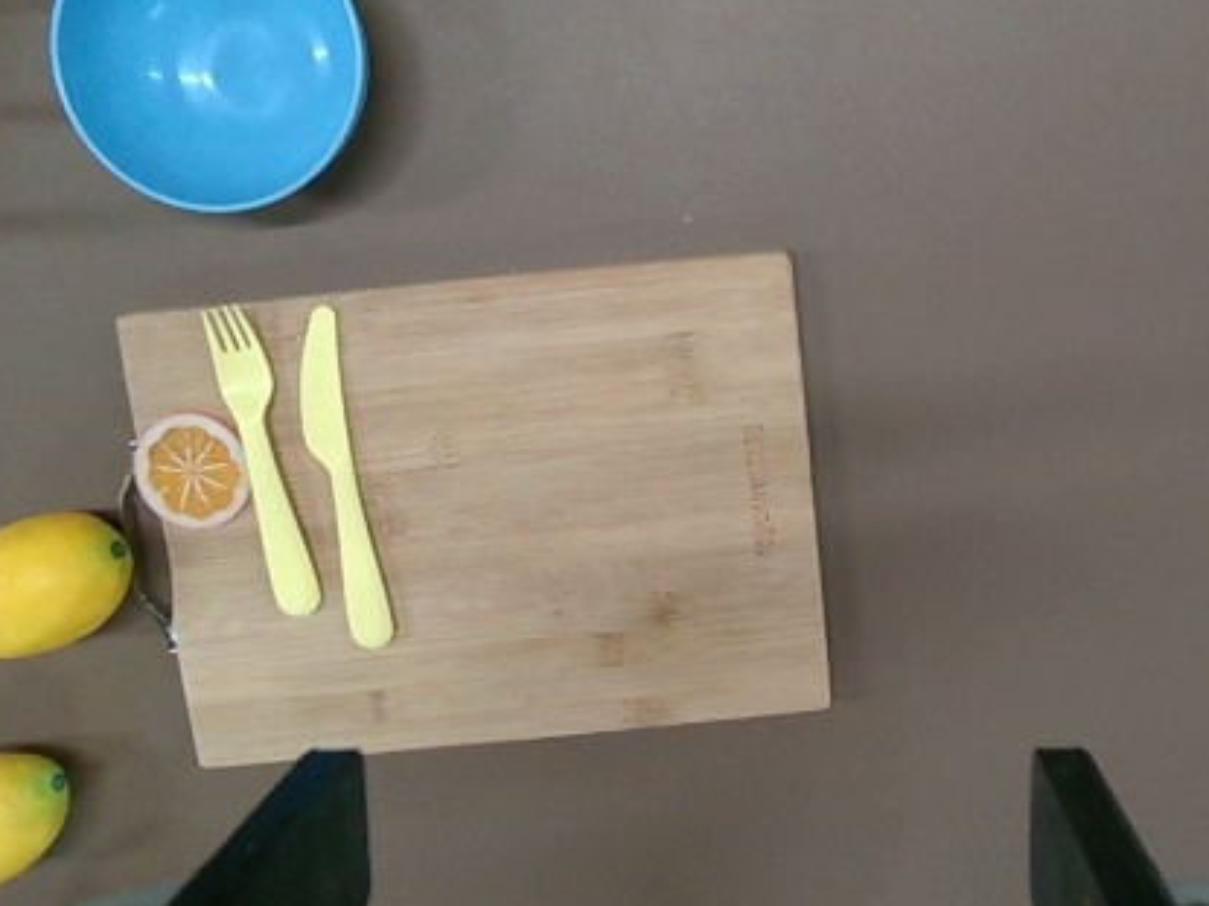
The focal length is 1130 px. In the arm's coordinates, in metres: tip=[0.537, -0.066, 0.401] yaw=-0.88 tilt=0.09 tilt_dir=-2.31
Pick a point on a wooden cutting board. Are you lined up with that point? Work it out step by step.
Wooden cutting board: at (578, 438)
Where the gripper would land: (740, 328)
Offset right in the image ≈ -0.082 m
Offset up in the image ≈ -0.053 m
Image right, in the arm's axes = (cos(yaw), sin(yaw)) = (cos(-0.88), sin(-0.88)) = (0.637, -0.771)
Image up, in the arm's axes = (-sin(yaw), cos(yaw)) = (0.771, 0.637)
Move = offset right × image right + offset up × image up = -0.082 × (0.637, -0.771) + (-0.053) × (0.771, 0.637) = (-0.093, 0.029) m
New position = tip + move = (0.537, -0.066) + (-0.093, 0.029) = (0.444, -0.037) m
Distance to move = √((-0.093)² + 0.029²) = 0.097 m
Lined up (within 0.02 m)? 0.097 ≥ 0.02, so no
